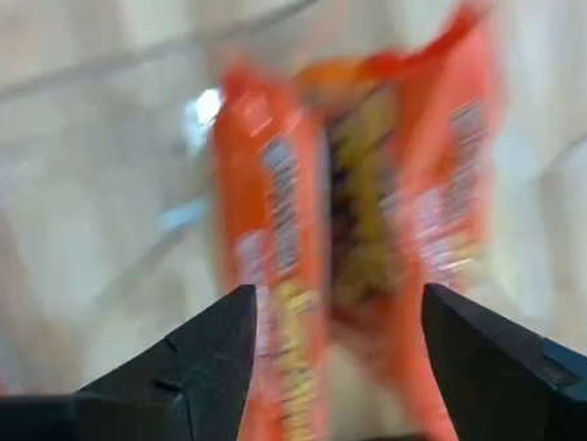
<question>Compute the lateral displacement of the packet at <266, 132> from the center of the fingertips.</question>
<answer>Left: 0.021 m.</answer>
<question>How much further along its pointing direction must the tool tip go to reach the level of the packet at <266, 132>?</question>
<answer>0.015 m.</answer>
<question>how far is the packet at <266, 132> off the gripper line vertically in the hand cam</question>
<answer>Up: 0.042 m.</answer>
